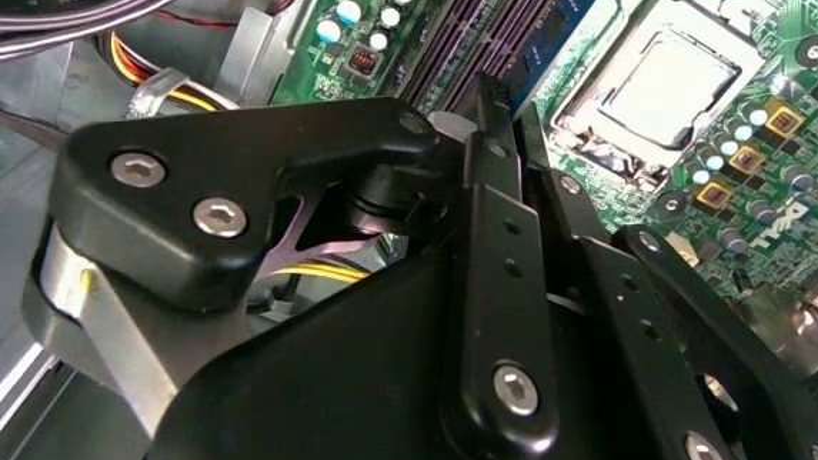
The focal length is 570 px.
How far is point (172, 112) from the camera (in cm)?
18.5
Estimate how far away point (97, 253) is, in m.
0.069
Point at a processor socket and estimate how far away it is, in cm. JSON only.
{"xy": [677, 66], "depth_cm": 19.2}
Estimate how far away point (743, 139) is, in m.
0.203
